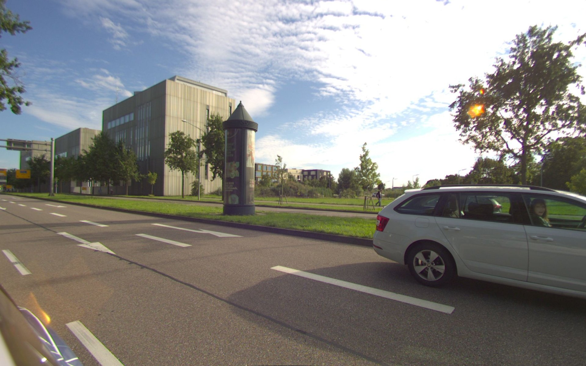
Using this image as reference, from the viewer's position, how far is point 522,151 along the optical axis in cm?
1778

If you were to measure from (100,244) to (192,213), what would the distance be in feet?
22.3

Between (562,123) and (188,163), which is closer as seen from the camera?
(562,123)

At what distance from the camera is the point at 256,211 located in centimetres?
1674

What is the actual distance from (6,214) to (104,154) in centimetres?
4896

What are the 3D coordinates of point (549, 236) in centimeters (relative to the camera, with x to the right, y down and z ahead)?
(305, 62, 356)

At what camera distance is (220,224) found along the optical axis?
11.6m

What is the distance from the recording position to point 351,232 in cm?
845

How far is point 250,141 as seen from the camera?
14.4 metres

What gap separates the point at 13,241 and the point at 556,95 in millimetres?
24075

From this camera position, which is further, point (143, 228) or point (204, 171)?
point (204, 171)

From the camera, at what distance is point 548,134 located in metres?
17.4

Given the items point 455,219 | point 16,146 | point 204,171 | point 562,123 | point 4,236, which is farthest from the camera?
point 204,171

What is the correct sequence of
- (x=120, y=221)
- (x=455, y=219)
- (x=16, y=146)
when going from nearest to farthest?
(x=455, y=219) < (x=120, y=221) < (x=16, y=146)

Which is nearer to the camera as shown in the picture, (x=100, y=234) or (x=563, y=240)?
(x=563, y=240)

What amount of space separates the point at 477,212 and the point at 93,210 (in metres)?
22.0

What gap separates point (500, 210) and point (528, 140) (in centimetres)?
1824

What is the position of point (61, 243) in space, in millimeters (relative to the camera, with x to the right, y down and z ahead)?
(-6041, 1596, 8097)

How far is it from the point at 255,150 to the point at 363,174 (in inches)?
465

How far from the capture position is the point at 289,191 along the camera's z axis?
6971 cm

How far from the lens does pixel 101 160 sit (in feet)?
199

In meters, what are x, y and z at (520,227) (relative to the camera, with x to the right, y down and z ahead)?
(2.88, 0.55, 3.77)

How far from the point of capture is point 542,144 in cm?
1837
